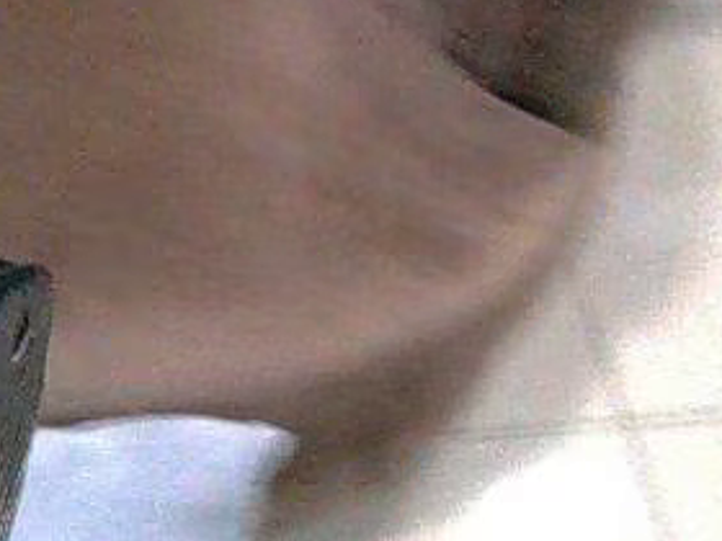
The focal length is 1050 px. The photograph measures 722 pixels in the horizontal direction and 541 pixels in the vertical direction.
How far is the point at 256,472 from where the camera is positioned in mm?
511

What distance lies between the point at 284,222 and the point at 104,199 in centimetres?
9.6

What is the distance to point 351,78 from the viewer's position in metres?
0.627

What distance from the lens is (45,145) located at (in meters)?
0.550

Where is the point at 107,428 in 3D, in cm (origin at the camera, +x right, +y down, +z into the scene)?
(-12.7, 7.9, 52.2)

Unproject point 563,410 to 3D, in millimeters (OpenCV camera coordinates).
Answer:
(178, 124, 949)

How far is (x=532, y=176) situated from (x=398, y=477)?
0.318m

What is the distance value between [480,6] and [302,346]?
0.745 feet

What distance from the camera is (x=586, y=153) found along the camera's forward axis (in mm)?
664

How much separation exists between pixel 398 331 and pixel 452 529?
13.99 inches

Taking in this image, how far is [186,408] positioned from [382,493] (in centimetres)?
37.4

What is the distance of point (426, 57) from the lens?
0.660m

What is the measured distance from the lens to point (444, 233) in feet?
1.929

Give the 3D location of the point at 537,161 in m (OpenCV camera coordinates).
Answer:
(0.106, -0.067, 0.638)

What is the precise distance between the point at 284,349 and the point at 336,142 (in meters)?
0.125

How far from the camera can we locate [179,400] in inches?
21.14

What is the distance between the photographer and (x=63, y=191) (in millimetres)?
540

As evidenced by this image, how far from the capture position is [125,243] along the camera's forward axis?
21.13 inches
